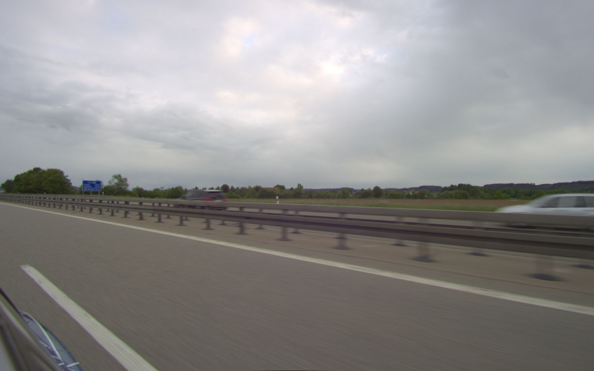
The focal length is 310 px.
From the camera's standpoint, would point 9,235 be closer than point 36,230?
Yes

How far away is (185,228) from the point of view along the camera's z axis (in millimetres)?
11844

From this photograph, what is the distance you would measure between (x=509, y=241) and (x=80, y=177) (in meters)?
89.8

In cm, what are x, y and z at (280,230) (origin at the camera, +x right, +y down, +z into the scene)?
(-51, 182, 1258)

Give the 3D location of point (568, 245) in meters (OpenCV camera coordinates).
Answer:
(4.24, 0.92, 4.73)

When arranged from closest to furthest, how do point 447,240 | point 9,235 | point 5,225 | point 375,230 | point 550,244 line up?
point 550,244 → point 447,240 → point 375,230 → point 9,235 → point 5,225

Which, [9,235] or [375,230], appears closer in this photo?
[375,230]

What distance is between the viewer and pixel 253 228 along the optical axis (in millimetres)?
12718

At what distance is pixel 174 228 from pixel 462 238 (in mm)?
9818

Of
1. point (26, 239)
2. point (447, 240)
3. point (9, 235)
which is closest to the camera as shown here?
point (447, 240)

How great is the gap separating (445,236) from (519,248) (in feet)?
3.74

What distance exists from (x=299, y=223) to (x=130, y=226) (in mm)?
7744

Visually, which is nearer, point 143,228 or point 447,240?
point 447,240

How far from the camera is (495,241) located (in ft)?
17.4

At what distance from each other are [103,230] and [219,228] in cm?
418

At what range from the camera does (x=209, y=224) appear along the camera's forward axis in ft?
47.0

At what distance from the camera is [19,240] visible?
9111 millimetres

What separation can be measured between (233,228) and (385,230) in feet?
24.6

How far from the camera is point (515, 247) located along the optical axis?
5099mm

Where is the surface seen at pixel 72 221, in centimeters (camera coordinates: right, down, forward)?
(-1049, 173, 1473)

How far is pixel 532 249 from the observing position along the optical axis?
16.4 ft

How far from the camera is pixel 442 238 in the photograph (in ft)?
19.2

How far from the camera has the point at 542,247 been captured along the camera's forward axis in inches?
192
